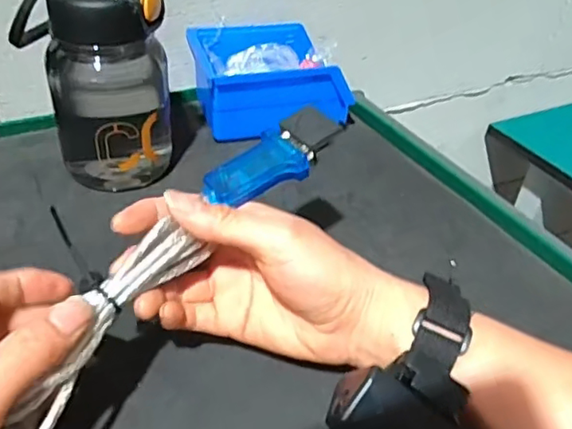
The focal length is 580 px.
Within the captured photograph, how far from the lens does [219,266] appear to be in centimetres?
32.8

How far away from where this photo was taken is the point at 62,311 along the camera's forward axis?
251 millimetres

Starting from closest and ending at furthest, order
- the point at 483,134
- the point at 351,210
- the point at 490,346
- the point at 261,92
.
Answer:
the point at 490,346
the point at 351,210
the point at 261,92
the point at 483,134

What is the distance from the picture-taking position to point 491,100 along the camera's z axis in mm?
911

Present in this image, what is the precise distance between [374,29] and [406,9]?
0.154ft

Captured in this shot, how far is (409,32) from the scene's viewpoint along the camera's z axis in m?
0.778

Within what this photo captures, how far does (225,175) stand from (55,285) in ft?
0.345

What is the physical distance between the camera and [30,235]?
0.425 metres

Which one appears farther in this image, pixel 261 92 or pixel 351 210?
pixel 261 92

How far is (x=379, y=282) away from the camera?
0.970 ft

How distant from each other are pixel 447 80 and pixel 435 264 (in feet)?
1.550

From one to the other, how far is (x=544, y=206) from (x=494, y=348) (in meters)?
0.670

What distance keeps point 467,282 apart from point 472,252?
29 mm

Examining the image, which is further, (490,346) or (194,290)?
(194,290)

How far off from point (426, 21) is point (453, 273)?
463 mm

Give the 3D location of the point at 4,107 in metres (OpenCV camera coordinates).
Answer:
(-0.250, -0.095, 0.514)

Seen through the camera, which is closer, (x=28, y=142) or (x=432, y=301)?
(x=432, y=301)

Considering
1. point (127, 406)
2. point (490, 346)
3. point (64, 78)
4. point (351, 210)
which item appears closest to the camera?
point (490, 346)

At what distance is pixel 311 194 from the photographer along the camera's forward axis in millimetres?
485

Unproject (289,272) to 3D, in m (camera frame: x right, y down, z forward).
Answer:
(0.002, 0.028, 0.283)

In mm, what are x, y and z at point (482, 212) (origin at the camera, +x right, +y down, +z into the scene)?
(159, -2, 468)

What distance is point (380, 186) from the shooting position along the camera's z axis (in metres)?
0.498

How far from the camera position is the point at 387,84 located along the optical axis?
2.675 ft
